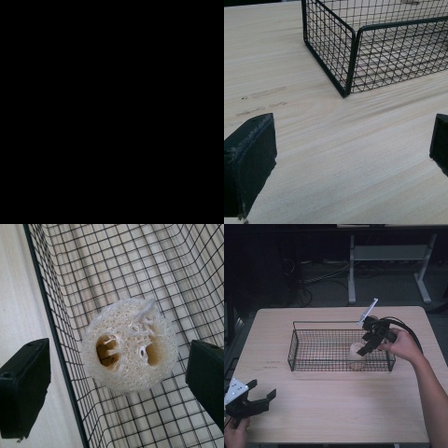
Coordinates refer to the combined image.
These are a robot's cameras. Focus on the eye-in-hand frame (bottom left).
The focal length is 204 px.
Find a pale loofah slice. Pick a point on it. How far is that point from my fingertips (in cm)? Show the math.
Where the fingertips would meet: pixel (114, 347), depth ≈ 11.2 cm
Pale loofah slice: pixel (130, 345), depth ≈ 13.0 cm
Ahead = object depth - fingertip depth = 13.0 - 11.2 = 1.8 cm
Right of the fingertips ≈ 1.1 cm
Down from the fingertips ≈ 0.0 cm
Distance = √(ahead² + right² + down²) = √(1.8² + 1.1² + 0.0²) = 2.1 cm
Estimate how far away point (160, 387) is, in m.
0.201
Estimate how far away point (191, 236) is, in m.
0.225
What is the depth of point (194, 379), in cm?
9.0
